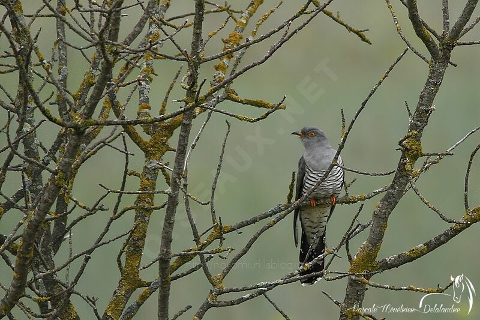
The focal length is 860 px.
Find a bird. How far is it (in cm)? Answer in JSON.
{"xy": [323, 191], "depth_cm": 151.4}
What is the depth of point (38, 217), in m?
0.881
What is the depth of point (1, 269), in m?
1.612
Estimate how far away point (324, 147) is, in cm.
156.4
